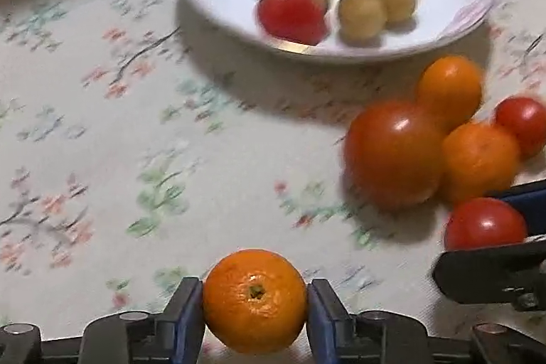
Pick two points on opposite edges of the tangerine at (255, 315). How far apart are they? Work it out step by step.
Actual span ~ 3.0 cm
Edge pixels: (255, 249), (255, 355)
Span in the image = 355 - 249 = 106 px
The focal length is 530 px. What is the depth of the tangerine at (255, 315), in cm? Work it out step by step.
Distance = focal length * actual span / span in the image = 530 * 3.0 / 106 = 15.0 cm
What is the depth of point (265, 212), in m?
0.219
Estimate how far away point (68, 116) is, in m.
0.248
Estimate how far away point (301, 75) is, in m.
0.266
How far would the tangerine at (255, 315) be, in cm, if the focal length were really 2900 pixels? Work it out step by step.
Distance = focal length * actual span / span in the image = 2900 * 3.0 / 106 = 82.1 cm
